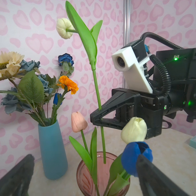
Q: Before grasping the cream tulip at 133,131, should you move the gripper right? Return JSON.
A: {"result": true}
Q: Operator question: is the dark blue tulip at 133,155 on the right of the gripper? Return JSON.
A: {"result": true}
Q: Quick check: fingertips to the pink tulip at 78,122, along the approach axis, how far? Answer in metres. Return JSON.
A: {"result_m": 0.123}
